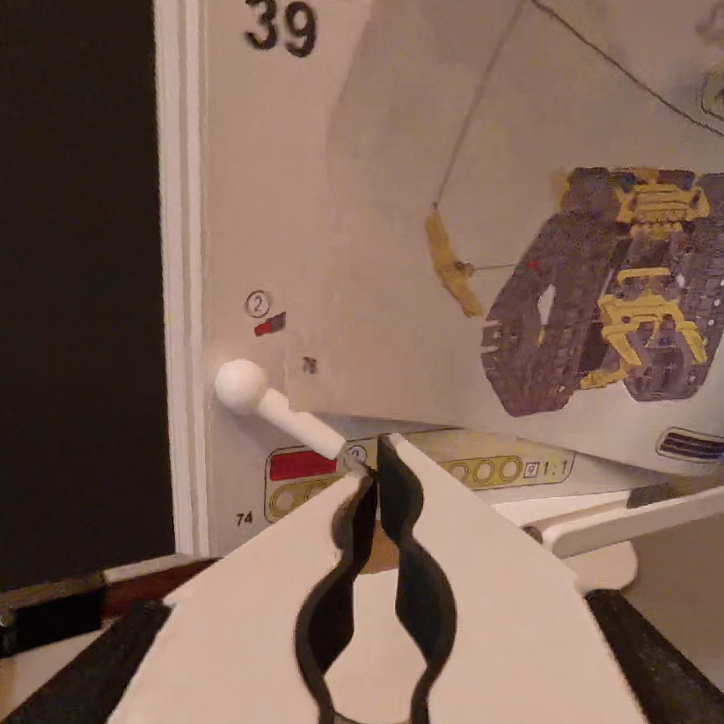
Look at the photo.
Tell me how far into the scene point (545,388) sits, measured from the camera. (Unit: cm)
Its depth is about 17.7 centimeters.
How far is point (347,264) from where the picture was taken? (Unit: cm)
14.3 centimeters from the camera.
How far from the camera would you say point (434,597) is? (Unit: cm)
9.4 centimeters from the camera.
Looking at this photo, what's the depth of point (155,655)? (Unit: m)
Around 0.081 meters.
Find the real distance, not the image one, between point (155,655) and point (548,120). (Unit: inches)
They're about 4.8 inches apart.
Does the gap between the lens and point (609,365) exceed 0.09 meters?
Yes.
